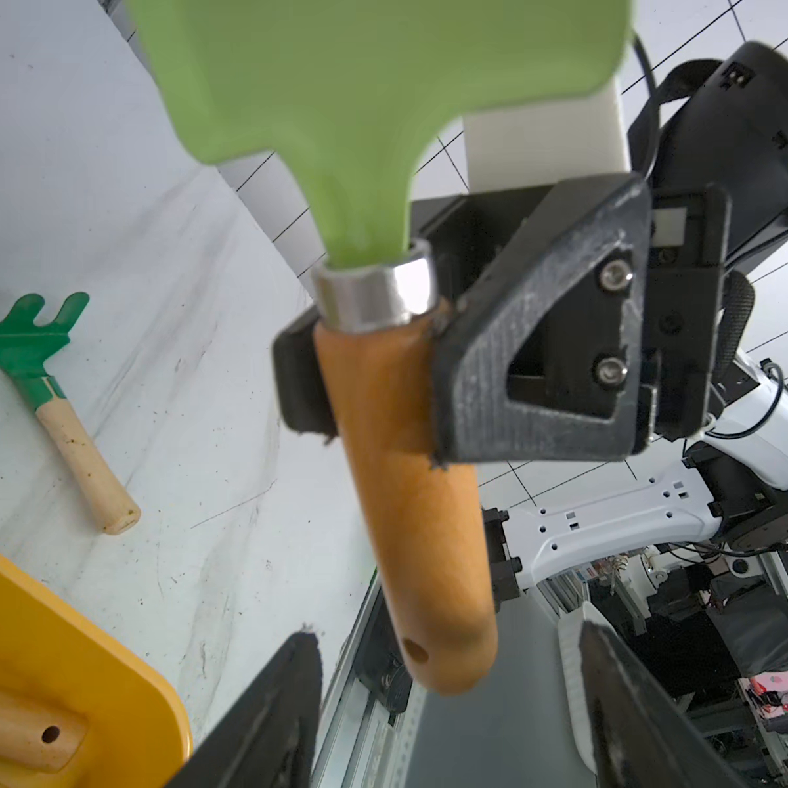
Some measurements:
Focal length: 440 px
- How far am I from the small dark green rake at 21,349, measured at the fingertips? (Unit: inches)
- ~13.0 inches
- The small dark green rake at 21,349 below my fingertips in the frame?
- no
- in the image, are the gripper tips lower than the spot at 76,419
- yes
